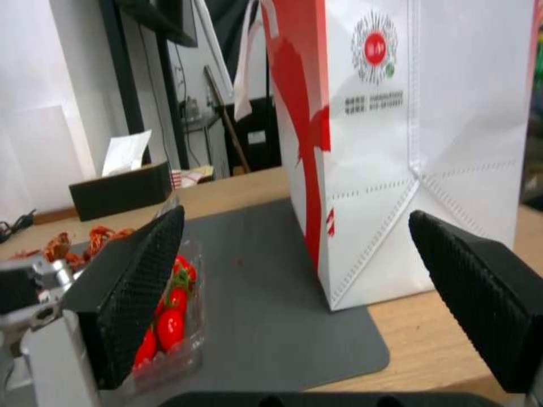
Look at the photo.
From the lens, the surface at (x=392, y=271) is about 28.6 cm away.
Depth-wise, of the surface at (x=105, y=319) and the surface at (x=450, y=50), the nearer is the surface at (x=105, y=319).
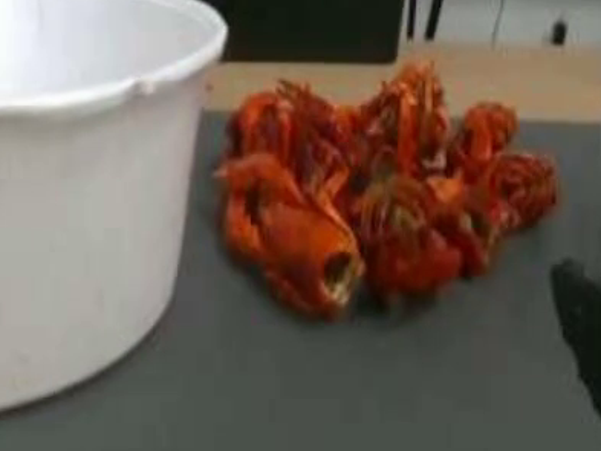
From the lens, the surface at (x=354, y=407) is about 28.0 cm away.
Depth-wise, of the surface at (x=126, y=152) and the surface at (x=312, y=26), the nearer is the surface at (x=126, y=152).
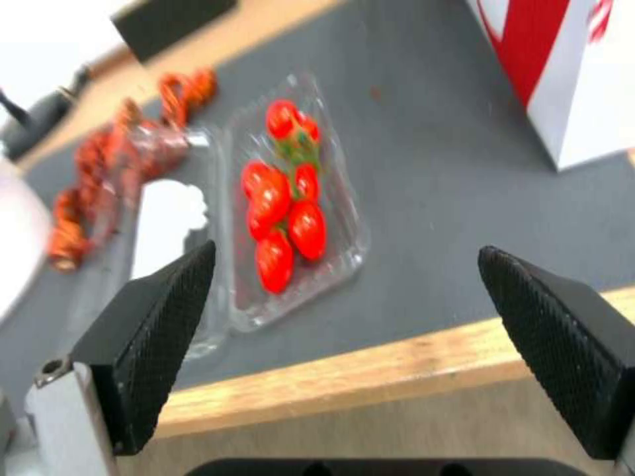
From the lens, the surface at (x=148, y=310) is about 8.1 cm away.
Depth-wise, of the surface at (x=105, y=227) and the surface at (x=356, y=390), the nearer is the surface at (x=356, y=390).
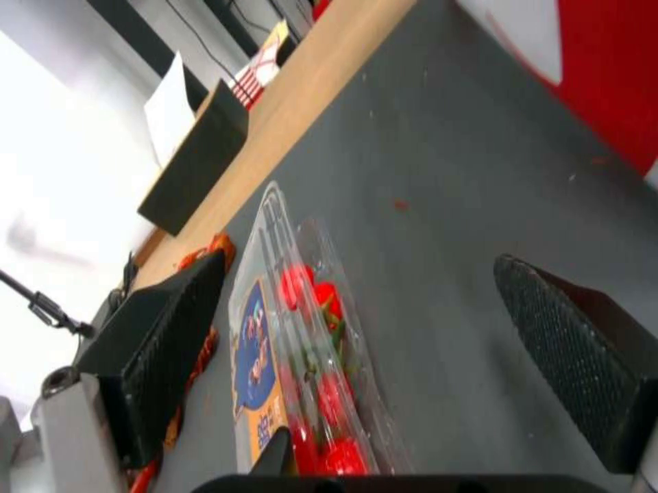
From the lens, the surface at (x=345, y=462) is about 16.7 cm away.
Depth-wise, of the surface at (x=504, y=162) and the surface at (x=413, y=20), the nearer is the surface at (x=504, y=162).
